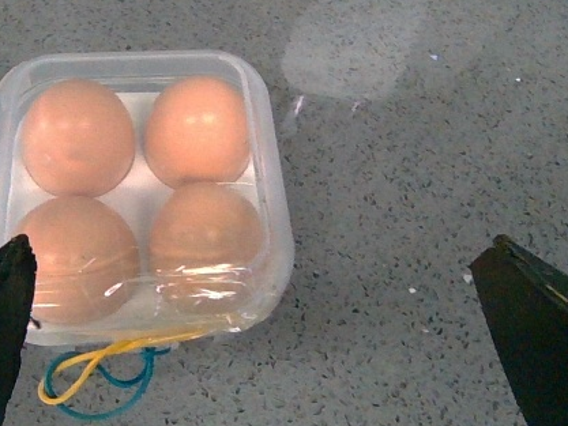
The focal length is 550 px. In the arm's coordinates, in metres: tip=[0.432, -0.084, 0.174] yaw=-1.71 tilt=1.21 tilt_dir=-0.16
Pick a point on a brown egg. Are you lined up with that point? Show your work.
Brown egg: at (79, 135)
Going straight down, the gripper lands at: (201, 410)
Gap right in the image ≈ -0.048 m
Gap up in the image ≈ 0.067 m
Image right, in the arm's axes = (cos(yaw), sin(yaw)) = (cos(-1.71), sin(-1.71)) = (-0.139, -0.990)
Image up, in the arm's axes = (-sin(yaw), cos(yaw)) = (0.990, -0.139)
Move = gap right * image right + gap up * image up = -0.048 * (-0.139, -0.990) + 0.067 * (0.990, -0.139) = (0.073, 0.038) m
Goal = tip + move = (0.432, -0.084) + (0.073, 0.038) = (0.505, -0.046) m
Length of the move = sqrt(0.073^2 + 0.038^2) = 0.082 m
Lined up (within 0.02 m)? 0.082 >= 0.02, so no
